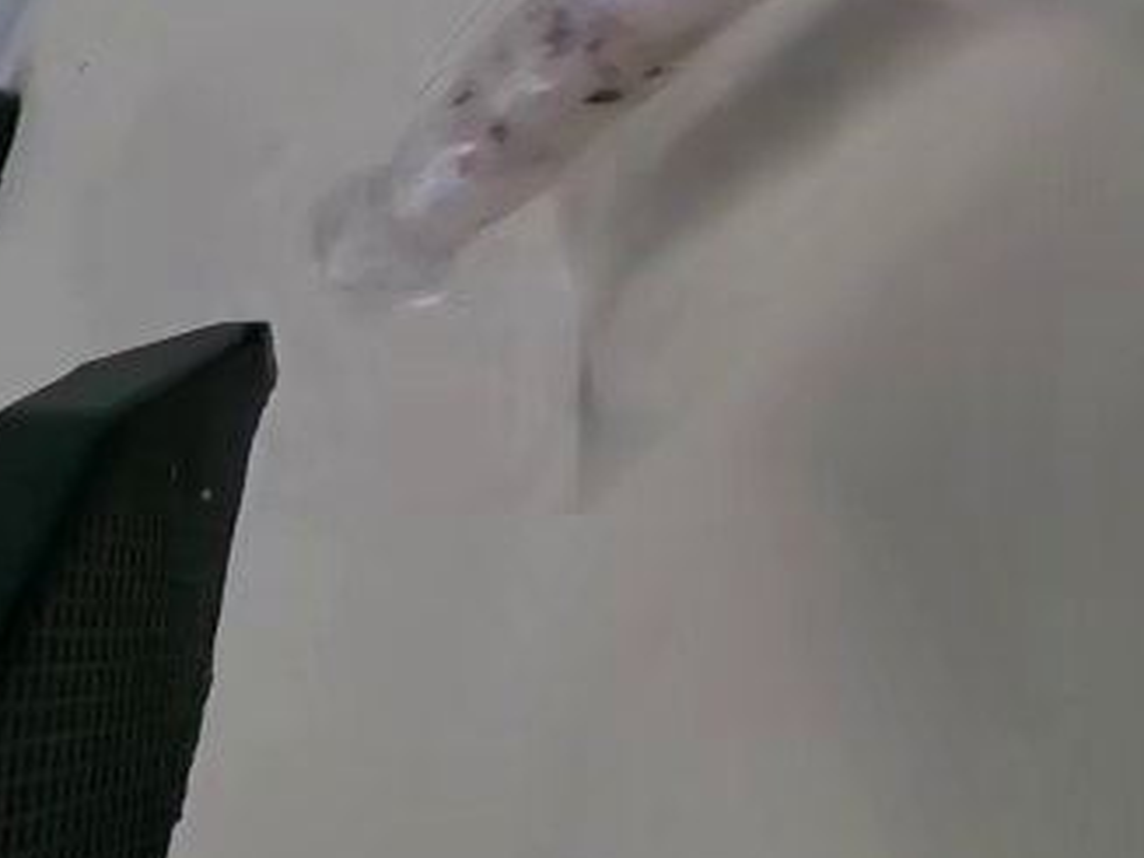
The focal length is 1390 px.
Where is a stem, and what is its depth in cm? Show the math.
Pixel: (551, 64)
Edge pixels: (495, 30), (599, 134)
Size in pixels = √((599 − 495)² + (134 − 30)²) = 147 px
True size ≈ 1.6 cm
Depth = focal length × true size / size in pixels = 1390 × 1.6 / 147 = 15.1 cm
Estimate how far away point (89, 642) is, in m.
0.069
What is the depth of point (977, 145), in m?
0.132
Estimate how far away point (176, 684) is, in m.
0.082
